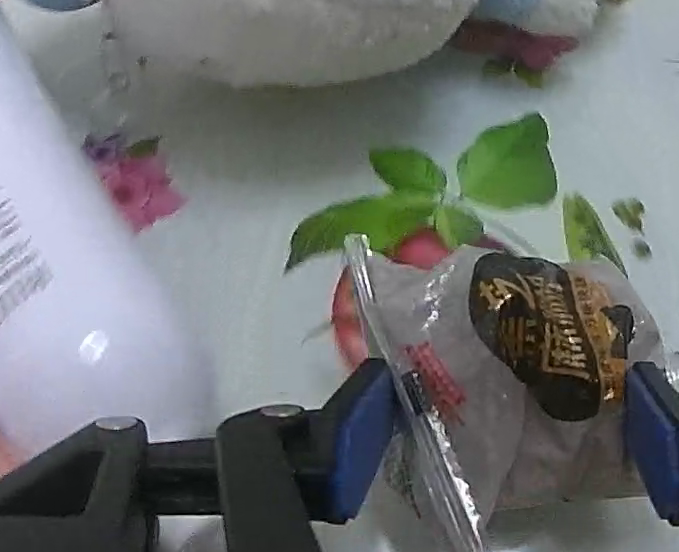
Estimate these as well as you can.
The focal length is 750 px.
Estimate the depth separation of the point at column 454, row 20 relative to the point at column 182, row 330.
5.4 centimetres
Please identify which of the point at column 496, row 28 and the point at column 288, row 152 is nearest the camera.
the point at column 288, row 152
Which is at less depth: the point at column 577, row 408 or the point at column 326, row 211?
the point at column 577, row 408
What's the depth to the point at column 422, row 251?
23.9 centimetres
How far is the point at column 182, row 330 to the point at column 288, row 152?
10.5 centimetres
